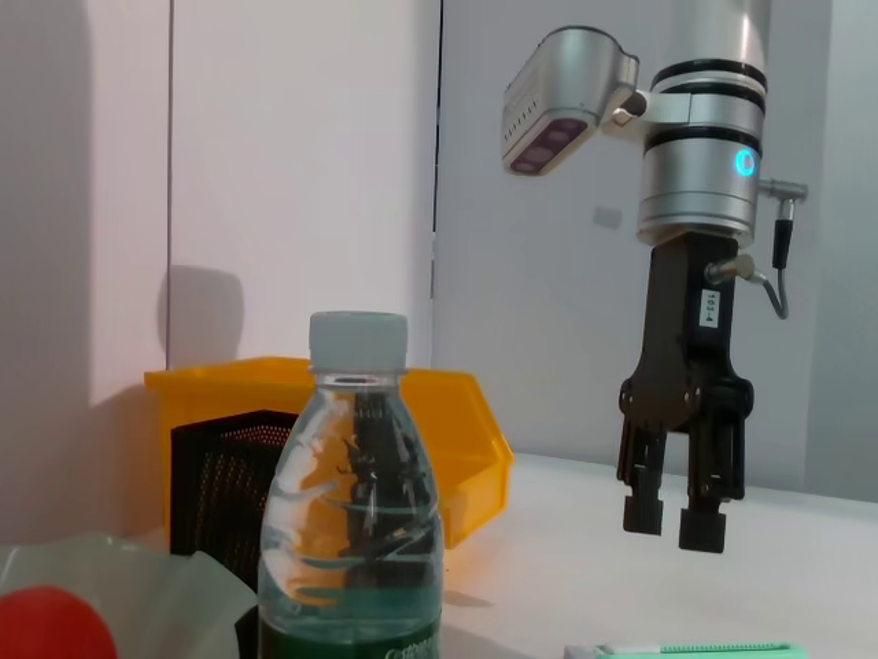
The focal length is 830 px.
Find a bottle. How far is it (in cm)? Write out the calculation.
Location: (351, 525)
Opposite edges: (272, 485), (434, 485)
Size in pixels = 434 − 272 = 162 px
Actual size ≈ 5.0 cm
Depth = focal length × actual size / size in pixels = 830 × 5.0 / 162 = 25.6 cm
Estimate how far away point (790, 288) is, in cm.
82.8
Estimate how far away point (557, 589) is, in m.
0.521
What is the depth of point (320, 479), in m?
0.248
